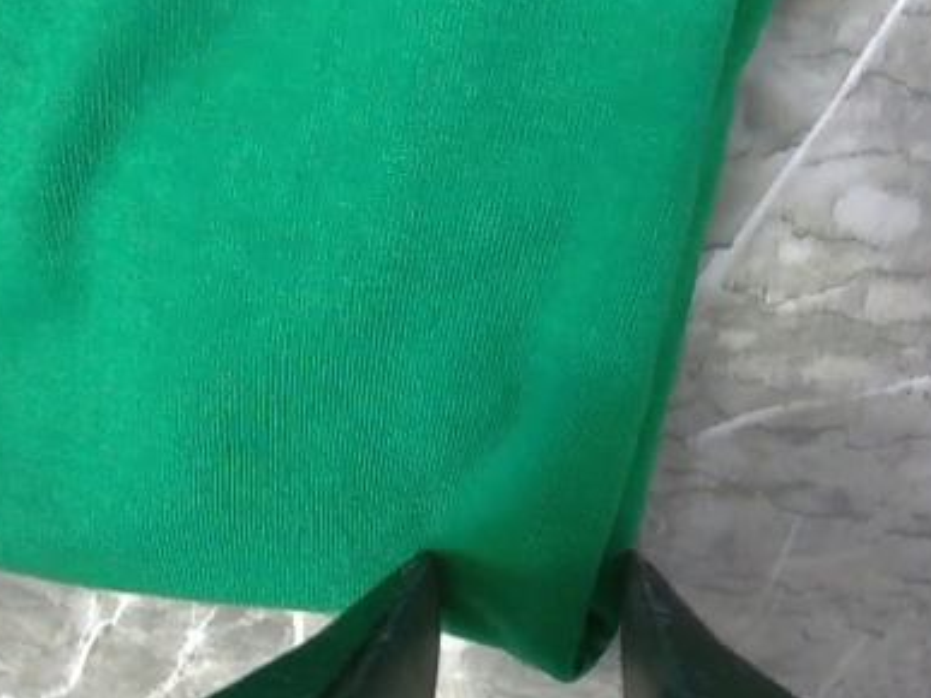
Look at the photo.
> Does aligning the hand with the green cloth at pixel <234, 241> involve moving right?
no
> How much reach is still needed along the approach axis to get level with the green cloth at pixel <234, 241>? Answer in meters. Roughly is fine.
0.03 meters
